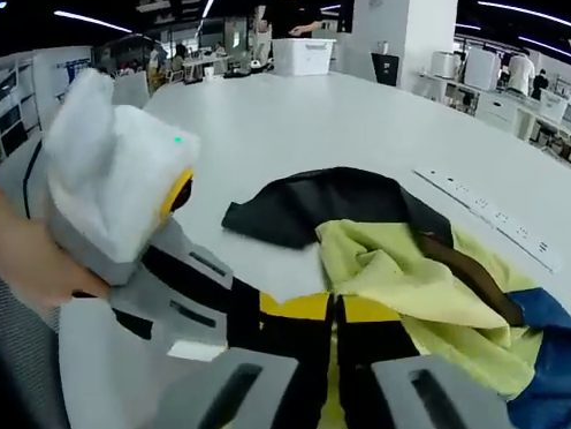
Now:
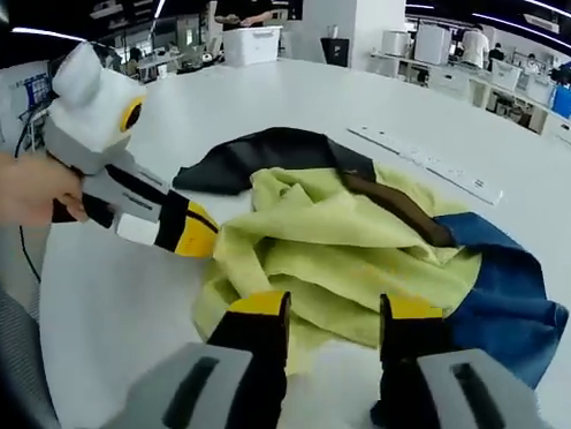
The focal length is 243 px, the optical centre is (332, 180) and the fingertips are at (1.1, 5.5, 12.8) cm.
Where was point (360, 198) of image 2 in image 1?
[440, 269]
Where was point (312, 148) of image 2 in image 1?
[382, 195]
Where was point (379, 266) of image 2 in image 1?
[456, 347]
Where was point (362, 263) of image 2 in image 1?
[442, 343]
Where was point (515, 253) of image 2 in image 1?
out of view
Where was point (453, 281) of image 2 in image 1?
[517, 365]
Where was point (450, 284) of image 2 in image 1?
[514, 368]
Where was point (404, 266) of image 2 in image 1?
[477, 348]
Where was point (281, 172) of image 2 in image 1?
[351, 226]
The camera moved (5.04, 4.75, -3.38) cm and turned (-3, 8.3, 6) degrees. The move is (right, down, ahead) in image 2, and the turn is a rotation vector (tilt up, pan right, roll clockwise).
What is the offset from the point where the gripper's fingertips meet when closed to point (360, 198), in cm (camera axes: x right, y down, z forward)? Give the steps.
In image 1: (440, 269)
Lens distortion: too large to triangulate
Depth: about 27.5 cm
Right of the camera = (x - centre x) * depth / focal length = (360 - 332) * 27.5 / 243 = 3.2 cm
Down from the camera = (y - centre y) * depth / focal length = (198 - 180) * 27.5 / 243 = 2.0 cm
From the fingertips = (right, down, depth) - fingertips = (3.2, 2.0, 27.5) - (1.1, 5.5, 12.8) = (2.1, -3.5, 14.7) cm
Between the fingers? no
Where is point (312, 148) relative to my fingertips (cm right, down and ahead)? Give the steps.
In image 1: (382, 195)
Lens distortion: small
Corrected for the turn = (382, 195) rotated by (3, -8.3, -6) degrees = (347, 179)
Parallax in x = 347 - 312 = 35 px
Pixels from centre = 347 - 332 = 15 px
Depth = (focal length * move right - pixels from centre * move ahead) / parallax = (243 * 5.04 - 15 * (-3.38)) / 35 = (1224.72 - (-50.7)) / 35 = 1275.42 / 35 = 36.4 cm
Right of the camera = (x - centre x) * depth / focal length = (312 - 332) * 36.4 / 243 = -3.0 cm
Down from the camera = (y - centre y) * depth / focal length = (148 - 180) * 36.4 / 243 = -4.8 cm
From the fingertips = (right, down, depth) - fingertips = (-3.0, -4.8, 36.4) - (1.1, 5.5, 12.8) = (-4.1, -10.3, 23.6) cm
Between the fingers? no
